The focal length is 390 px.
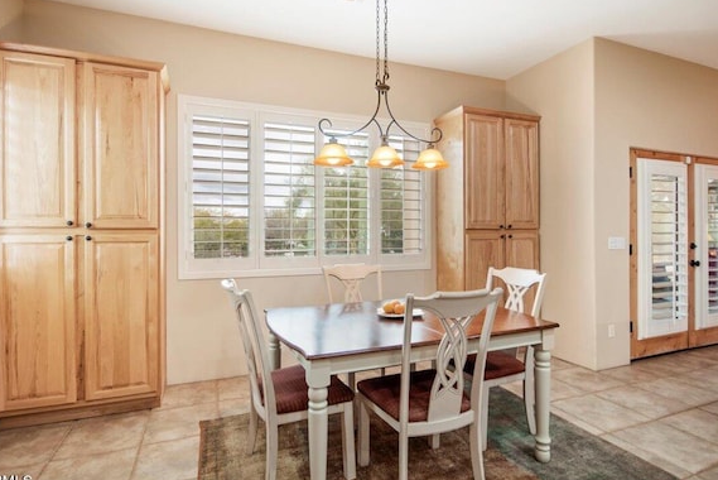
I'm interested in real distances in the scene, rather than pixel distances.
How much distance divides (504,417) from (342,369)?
5.19 ft

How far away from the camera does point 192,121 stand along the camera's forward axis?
128 inches

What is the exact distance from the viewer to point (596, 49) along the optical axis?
361 cm

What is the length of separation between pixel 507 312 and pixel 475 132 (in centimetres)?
195

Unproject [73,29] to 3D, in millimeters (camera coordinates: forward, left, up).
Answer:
(2940, 2211, 1628)

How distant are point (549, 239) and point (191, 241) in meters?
3.43

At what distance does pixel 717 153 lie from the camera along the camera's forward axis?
4419 millimetres

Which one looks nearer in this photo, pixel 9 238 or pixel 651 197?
pixel 9 238

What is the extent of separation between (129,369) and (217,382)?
2.73 ft

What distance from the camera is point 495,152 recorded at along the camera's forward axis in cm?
387

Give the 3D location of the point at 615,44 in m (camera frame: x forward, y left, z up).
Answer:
(3.73, -2.38, 1.82)

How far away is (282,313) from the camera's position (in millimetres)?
2432

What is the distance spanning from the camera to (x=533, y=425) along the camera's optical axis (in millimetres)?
2472

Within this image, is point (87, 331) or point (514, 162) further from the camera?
point (514, 162)

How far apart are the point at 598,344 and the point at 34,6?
17.7ft

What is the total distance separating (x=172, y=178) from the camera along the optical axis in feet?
10.5

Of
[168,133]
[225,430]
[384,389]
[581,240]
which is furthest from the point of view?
[581,240]

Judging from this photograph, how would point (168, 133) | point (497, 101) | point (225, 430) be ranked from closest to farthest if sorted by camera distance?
point (225, 430)
point (168, 133)
point (497, 101)

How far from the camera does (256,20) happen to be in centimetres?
320

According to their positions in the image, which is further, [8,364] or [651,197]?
[651,197]

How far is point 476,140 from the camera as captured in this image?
3781 mm

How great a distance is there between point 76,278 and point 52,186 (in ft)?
2.02

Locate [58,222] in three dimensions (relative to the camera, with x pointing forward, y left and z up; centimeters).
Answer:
(246, 194, 11)
